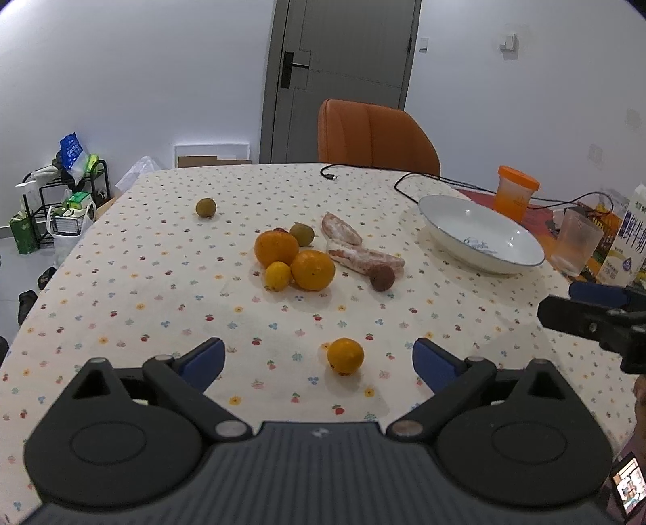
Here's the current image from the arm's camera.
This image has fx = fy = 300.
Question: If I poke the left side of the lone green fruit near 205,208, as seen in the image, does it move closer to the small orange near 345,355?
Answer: yes

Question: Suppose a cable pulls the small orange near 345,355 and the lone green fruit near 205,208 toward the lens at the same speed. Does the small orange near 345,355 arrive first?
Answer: yes

